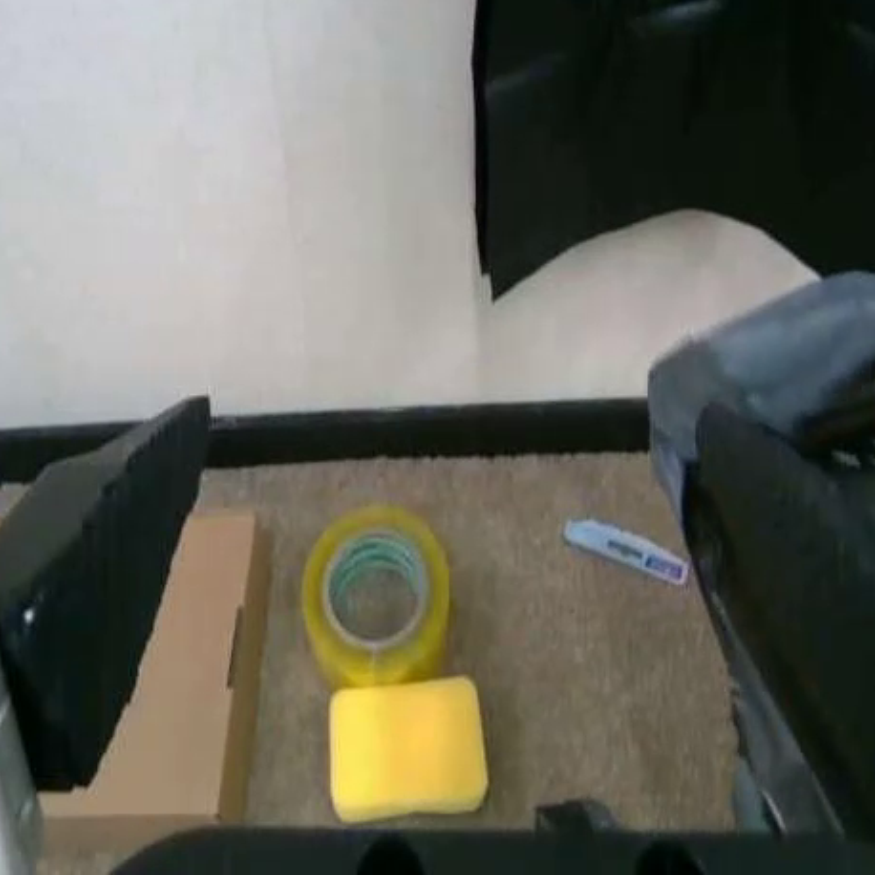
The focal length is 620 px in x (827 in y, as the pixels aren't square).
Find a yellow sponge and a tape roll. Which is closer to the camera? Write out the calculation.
Yellow sponge: at (405, 740), depth ≈ 45.2 cm
Tape roll: at (388, 539), depth ≈ 53.1 cm
Compare the depths: 45.2 < 53.1
Closer to the camera: yellow sponge
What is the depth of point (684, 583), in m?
0.543
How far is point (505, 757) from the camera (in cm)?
47.3
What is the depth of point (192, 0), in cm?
38.1
